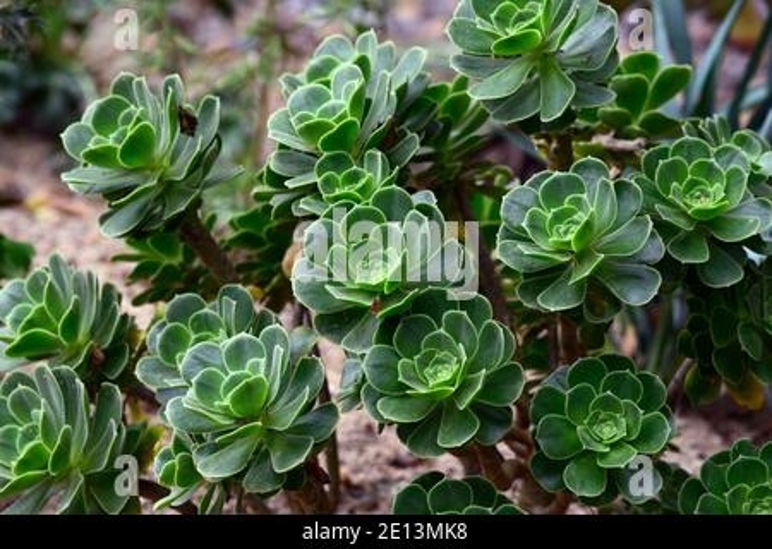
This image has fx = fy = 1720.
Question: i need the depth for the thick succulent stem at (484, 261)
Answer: ~1487 millimetres

